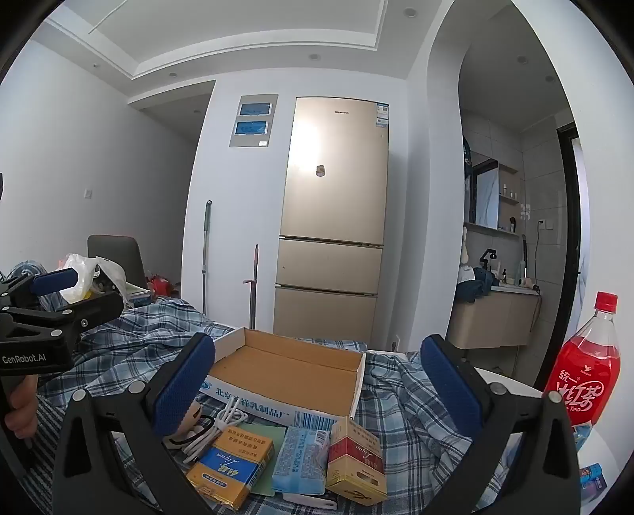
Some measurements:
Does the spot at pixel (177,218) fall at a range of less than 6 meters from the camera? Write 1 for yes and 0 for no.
1
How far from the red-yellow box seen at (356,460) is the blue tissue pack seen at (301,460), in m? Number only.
0.05
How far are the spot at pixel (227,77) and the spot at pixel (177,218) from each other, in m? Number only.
2.26
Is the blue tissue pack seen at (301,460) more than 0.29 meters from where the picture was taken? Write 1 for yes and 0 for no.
0
